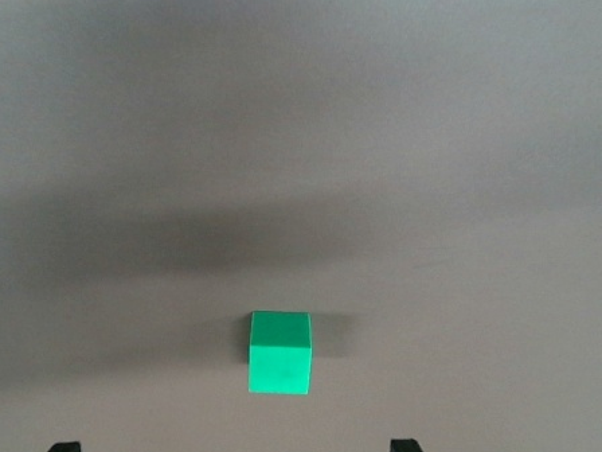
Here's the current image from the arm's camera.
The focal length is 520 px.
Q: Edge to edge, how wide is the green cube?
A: I'd estimate 36 mm.
